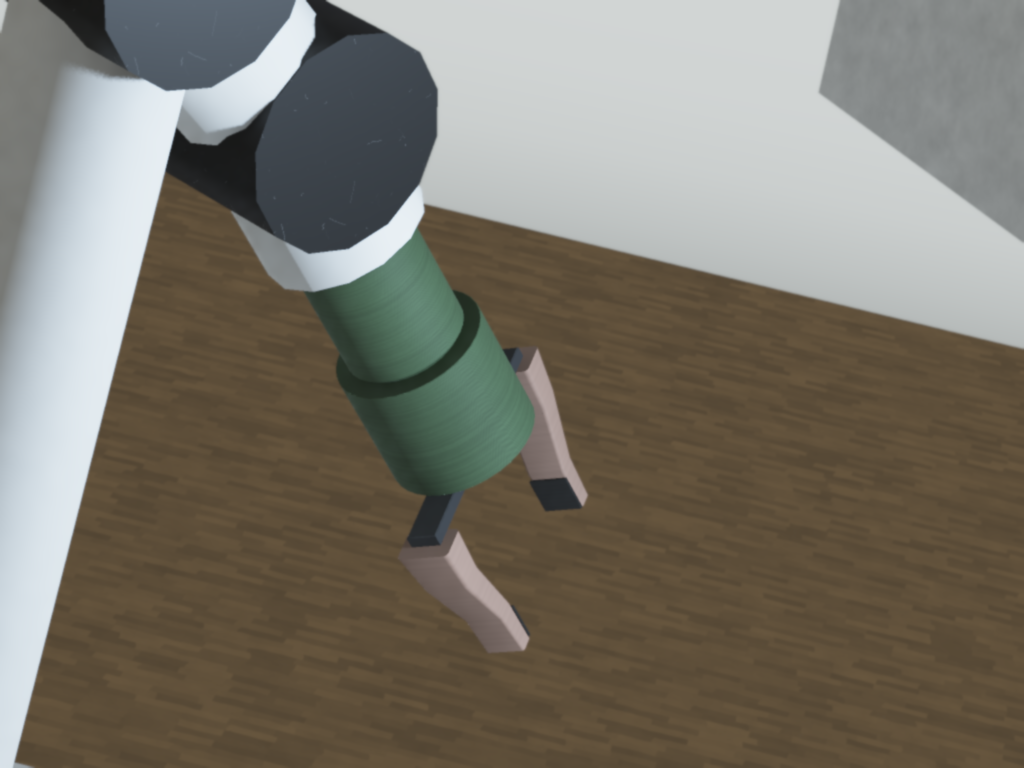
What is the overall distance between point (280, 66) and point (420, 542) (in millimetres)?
241

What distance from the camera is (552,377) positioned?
18.802 feet

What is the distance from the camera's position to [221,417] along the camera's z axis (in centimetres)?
535.1

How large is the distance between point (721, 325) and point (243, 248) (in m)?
0.72

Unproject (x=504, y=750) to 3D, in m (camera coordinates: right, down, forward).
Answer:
(-0.008, 0.411, 4.588)

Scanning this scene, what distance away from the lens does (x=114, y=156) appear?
1459 millimetres

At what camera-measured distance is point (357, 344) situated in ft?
5.41

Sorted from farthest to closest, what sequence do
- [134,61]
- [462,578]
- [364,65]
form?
[462,578] → [364,65] → [134,61]

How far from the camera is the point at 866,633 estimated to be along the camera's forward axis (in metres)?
5.10

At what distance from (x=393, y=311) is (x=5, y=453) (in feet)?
0.69

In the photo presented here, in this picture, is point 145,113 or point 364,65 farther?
point 364,65

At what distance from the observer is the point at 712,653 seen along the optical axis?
4950 millimetres

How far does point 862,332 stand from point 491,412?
178.33 inches

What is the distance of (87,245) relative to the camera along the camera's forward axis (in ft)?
4.82

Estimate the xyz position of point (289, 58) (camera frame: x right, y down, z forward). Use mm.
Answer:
(-83, -122, 1532)

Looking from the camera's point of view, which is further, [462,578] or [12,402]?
[462,578]

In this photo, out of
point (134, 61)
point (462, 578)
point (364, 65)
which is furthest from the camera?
point (462, 578)

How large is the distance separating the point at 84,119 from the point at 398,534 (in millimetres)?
3663

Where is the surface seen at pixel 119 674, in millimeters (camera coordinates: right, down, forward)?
(-440, 325, 4578)

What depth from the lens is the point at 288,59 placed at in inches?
60.29

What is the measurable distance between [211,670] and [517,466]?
0.86 m

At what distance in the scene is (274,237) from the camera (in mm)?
1608

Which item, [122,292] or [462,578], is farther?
[462,578]
